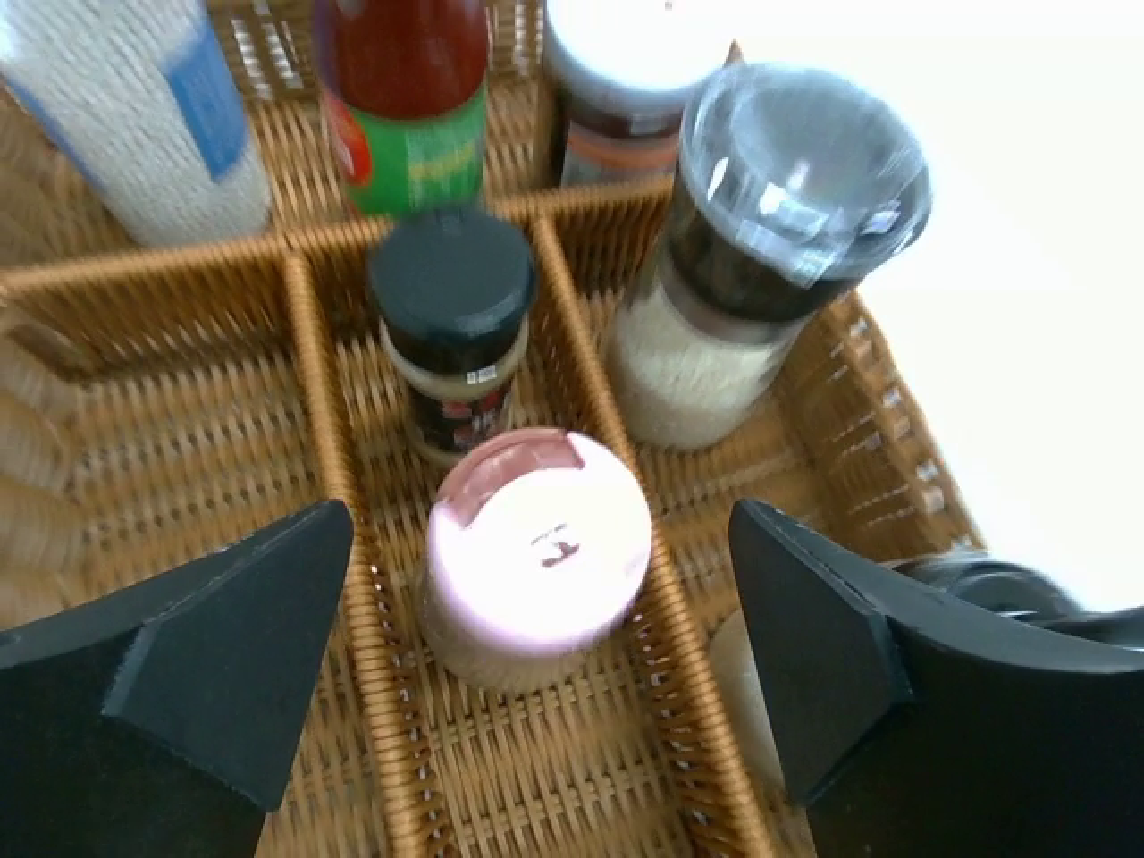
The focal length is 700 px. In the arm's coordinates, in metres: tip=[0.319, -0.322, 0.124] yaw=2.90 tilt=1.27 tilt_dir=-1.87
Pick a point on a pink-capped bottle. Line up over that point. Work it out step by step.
Pink-capped bottle: at (538, 560)
Where the gripper would land: (536, 516)
Offset right in the picture: about 0.000 m
Offset up in the picture: about -0.010 m
Picture right, in the arm's axes = (cos(yaw), sin(yaw)) = (cos(2.90), sin(2.90)) = (-0.971, 0.239)
Picture up, in the arm's axes = (-sin(yaw), cos(yaw)) = (-0.239, -0.971)
Move = offset right * picture right + offset up * picture up = 0.000 * (-0.971, 0.239) + (-0.010) * (-0.239, -0.971) = (0.002, 0.010) m
Target = tip + move = (0.319, -0.322) + (0.002, 0.010) = (0.321, -0.312) m
Length of the move = sqrt(0.002^2 + 0.010^2) = 0.010 m
Lined up already (within 0.02 m)? 0.010 < 0.02, so yes
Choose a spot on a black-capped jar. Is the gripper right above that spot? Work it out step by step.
Black-capped jar: at (451, 322)
Where the gripper would land: (536, 516)
Offset right in the picture: about -0.021 m
Offset up in the picture: about 0.046 m
Picture right, in the arm's axes = (cos(yaw), sin(yaw)) = (cos(2.90), sin(2.90)) = (-0.971, 0.239)
Picture up, in the arm's axes = (-sin(yaw), cos(yaw)) = (-0.239, -0.971)
Move = offset right * picture right + offset up * picture up = -0.021 * (-0.971, 0.239) + 0.046 * (-0.239, -0.971) = (0.009, -0.050) m
Target = tip + move = (0.319, -0.322) + (0.009, -0.050) = (0.328, -0.372) m
Length of the move = sqrt(0.009^2 + (-0.050)^2) = 0.051 m
Lined up (within 0.02 m)? 0.051 >= 0.02, so no
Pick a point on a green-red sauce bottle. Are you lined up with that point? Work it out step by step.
Green-red sauce bottle: at (408, 108)
Where the gripper would land: (536, 516)
Offset right in the picture: about -0.038 m
Offset up in the picture: about 0.126 m
Picture right, in the arm's axes = (cos(yaw), sin(yaw)) = (cos(2.90), sin(2.90)) = (-0.971, 0.239)
Picture up, in the arm's axes = (-sin(yaw), cos(yaw)) = (-0.239, -0.971)
Move = offset right * picture right + offset up * picture up = -0.038 * (-0.971, 0.239) + 0.126 * (-0.239, -0.971) = (0.007, -0.131) m
Target = tip + move = (0.319, -0.322) + (0.007, -0.131) = (0.326, -0.453) m
Length of the move = sqrt(0.007^2 + (-0.131)^2) = 0.131 m
Lined up (within 0.02 m)? 0.131 >= 0.02, so no
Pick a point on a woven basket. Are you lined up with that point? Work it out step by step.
Woven basket: at (181, 449)
Where the gripper would land: (536, 516)
Offset right in the picture: about -0.115 m
Offset up in the picture: about 0.049 m
Picture right, in the arm's axes = (cos(yaw), sin(yaw)) = (cos(2.90), sin(2.90)) = (-0.971, 0.239)
Picture up, in the arm's axes = (-sin(yaw), cos(yaw)) = (-0.239, -0.971)
Move = offset right * picture right + offset up * picture up = -0.115 * (-0.971, 0.239) + 0.049 * (-0.239, -0.971) = (0.100, -0.075) m
Target = tip + move = (0.319, -0.322) + (0.100, -0.075) = (0.419, -0.397) m
Length of the move = sqrt(0.100^2 + (-0.075)^2) = 0.125 m
Lined up (within 0.02 m)? 0.125 >= 0.02, so no
